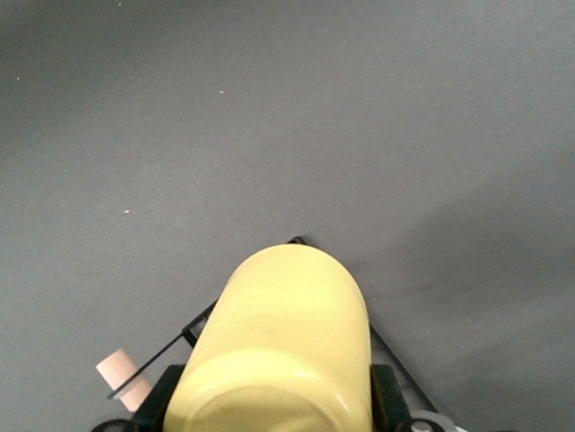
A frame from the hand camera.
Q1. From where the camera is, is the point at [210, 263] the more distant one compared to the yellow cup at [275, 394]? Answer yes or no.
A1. yes

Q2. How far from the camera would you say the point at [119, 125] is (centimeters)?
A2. Measured from the camera, the point at [119, 125] is 38.1 cm away.

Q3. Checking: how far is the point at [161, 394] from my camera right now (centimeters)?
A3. The estimated depth of the point at [161, 394] from the camera is 13.5 cm.

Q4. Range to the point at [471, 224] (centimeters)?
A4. Relative to the camera, the point at [471, 224] sits at a depth of 33.2 cm.

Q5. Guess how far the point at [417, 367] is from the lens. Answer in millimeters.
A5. The point at [417, 367] appears at a camera distance of 350 mm.

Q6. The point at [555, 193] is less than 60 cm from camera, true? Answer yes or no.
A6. yes

